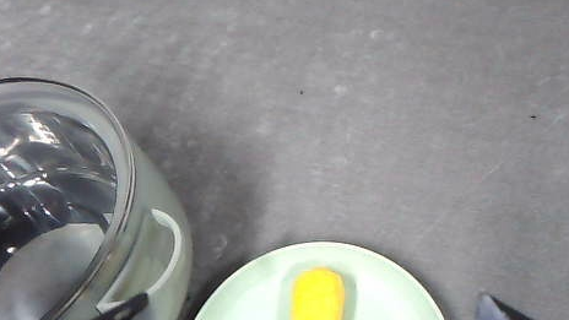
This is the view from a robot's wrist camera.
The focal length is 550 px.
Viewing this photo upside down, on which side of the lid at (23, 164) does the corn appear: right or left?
left
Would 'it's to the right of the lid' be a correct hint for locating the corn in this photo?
yes
